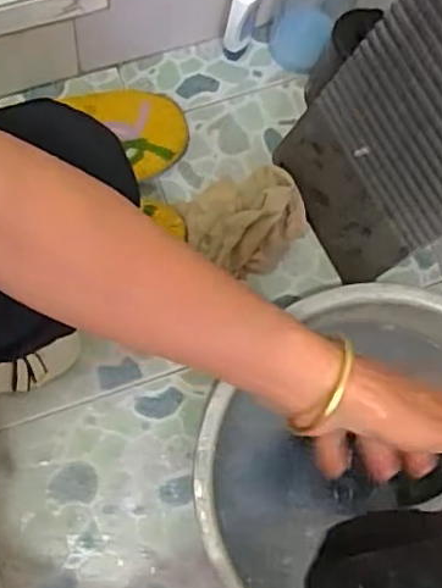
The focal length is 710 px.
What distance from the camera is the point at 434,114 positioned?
637 millimetres

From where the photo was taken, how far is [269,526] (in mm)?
710

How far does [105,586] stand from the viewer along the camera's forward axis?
737 mm

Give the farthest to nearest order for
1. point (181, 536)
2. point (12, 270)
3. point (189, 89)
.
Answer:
point (189, 89) > point (181, 536) > point (12, 270)

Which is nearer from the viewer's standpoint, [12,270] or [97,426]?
[12,270]

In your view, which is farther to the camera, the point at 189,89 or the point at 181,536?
the point at 189,89

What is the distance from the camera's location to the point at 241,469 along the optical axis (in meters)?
0.723

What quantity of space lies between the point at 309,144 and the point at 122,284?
493 mm

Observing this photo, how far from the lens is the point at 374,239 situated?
2.506 ft

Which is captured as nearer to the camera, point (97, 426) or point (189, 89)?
point (97, 426)

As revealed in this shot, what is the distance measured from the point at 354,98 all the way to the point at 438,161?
0.360 ft

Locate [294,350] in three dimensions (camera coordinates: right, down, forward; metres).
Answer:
(0.037, 0.029, 0.375)

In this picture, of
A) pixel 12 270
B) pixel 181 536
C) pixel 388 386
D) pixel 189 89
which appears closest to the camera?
pixel 12 270

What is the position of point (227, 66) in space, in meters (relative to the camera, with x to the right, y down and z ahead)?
(0.006, -0.289, 0.893)

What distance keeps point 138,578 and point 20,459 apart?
176 mm

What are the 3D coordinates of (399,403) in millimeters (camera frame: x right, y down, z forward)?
(93, 57, 389)

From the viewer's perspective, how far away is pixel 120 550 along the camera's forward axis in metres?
0.747

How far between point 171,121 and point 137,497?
427 millimetres

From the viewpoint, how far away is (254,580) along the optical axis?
27.32 inches

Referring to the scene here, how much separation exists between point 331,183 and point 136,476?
1.262ft

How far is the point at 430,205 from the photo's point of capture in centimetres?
69.0

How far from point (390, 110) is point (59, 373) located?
0.433 meters

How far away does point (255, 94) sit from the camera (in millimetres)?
893
